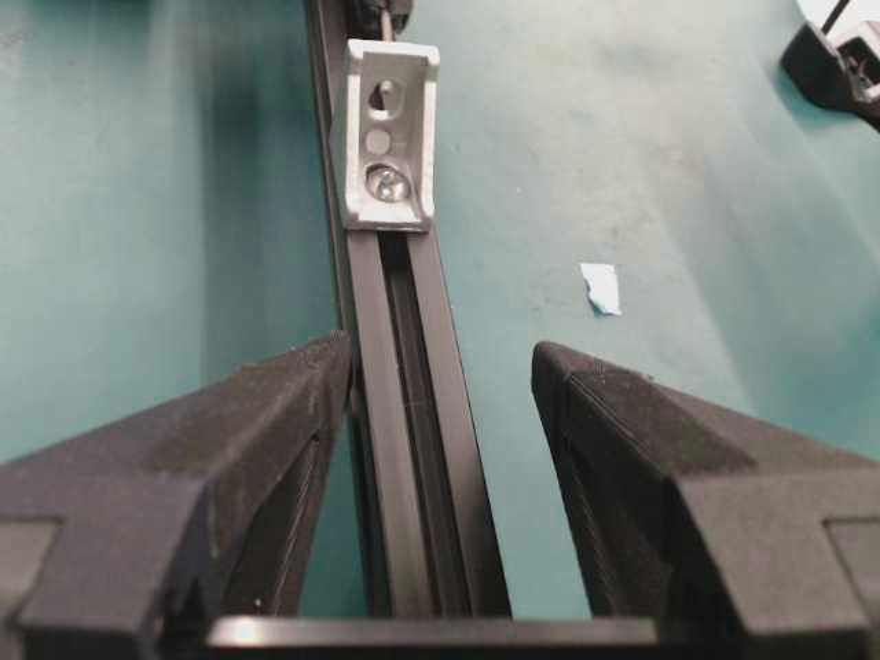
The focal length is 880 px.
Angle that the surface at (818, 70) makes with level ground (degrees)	79
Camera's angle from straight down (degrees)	40
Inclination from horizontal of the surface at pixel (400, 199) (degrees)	7
